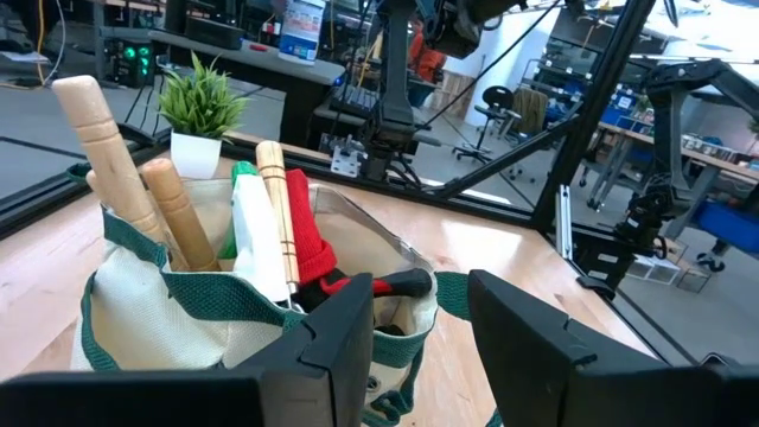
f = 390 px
Is the bag at column 167, row 320 left or right of the robot hand? Left
Which way in the onboard image, up or down, gets the tool pointing at the bag at column 167, row 320? Down
how much do i slide the jaws over and up or down so they're lined up on the wooden tool handle at column 269, row 160 8.1cm to the left and 0.6cm up
Find the depth of the wooden tool handle at column 269, row 160. 24.1cm
how far forward must the claw go to be level with the bag at column 167, row 320 5.1cm
